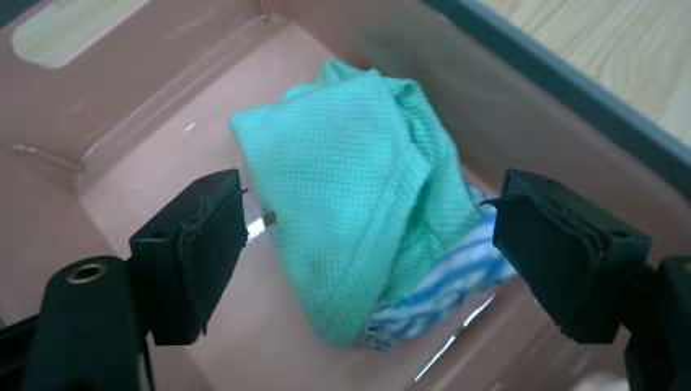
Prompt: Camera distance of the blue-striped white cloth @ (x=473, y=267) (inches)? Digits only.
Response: 5.4

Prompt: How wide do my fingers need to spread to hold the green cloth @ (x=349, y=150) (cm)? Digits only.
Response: 8.7

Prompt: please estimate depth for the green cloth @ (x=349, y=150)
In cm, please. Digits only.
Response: 15.2

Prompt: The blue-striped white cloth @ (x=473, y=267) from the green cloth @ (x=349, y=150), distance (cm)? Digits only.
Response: 6.9

